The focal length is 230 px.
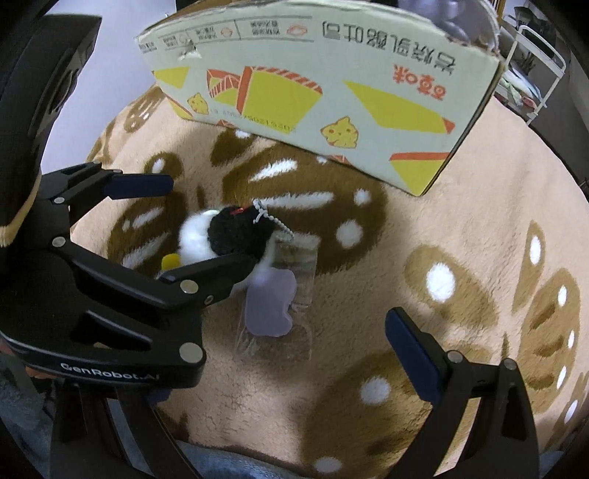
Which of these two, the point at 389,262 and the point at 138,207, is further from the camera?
the point at 138,207

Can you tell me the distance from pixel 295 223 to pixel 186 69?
0.141 m

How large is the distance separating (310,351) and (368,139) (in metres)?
0.125

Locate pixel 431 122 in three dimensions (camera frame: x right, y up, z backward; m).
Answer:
(0.066, 0.058, -0.082)

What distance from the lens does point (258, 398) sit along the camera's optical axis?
4.42 inches

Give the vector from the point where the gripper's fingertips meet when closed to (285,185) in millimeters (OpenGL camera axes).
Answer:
(-6, 75, -16)

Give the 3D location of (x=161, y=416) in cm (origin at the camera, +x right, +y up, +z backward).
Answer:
(-9.8, -12.8, -11.1)

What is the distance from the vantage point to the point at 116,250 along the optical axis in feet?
0.492

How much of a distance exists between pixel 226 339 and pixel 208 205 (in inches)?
3.53

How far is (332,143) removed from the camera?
5.31 inches

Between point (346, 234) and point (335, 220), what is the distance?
11 mm

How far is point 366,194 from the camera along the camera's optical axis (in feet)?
0.453

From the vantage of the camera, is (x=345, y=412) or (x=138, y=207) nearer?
(x=345, y=412)

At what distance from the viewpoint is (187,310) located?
0.065 meters

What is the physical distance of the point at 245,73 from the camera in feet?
0.346

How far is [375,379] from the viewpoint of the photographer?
108 mm

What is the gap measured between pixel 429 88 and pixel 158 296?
0.129 metres

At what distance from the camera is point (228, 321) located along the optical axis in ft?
0.417

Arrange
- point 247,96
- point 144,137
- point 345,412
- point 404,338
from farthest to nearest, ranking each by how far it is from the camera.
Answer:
point 144,137 > point 247,96 > point 345,412 > point 404,338

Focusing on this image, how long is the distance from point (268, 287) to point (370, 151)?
3.92 inches

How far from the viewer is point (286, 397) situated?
4.37 inches

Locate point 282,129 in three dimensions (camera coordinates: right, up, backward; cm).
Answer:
(-0.8, 8.1, -14.5)

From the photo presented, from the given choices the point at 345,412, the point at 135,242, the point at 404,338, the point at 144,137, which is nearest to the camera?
the point at 404,338

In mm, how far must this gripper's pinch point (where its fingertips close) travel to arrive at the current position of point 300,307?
6

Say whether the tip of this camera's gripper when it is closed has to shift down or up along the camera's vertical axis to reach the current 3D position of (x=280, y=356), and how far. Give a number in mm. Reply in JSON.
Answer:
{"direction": "down", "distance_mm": 27}

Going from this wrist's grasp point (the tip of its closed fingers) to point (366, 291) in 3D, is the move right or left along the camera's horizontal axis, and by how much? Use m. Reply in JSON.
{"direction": "right", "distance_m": 0.040}

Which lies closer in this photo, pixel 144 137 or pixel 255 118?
pixel 255 118
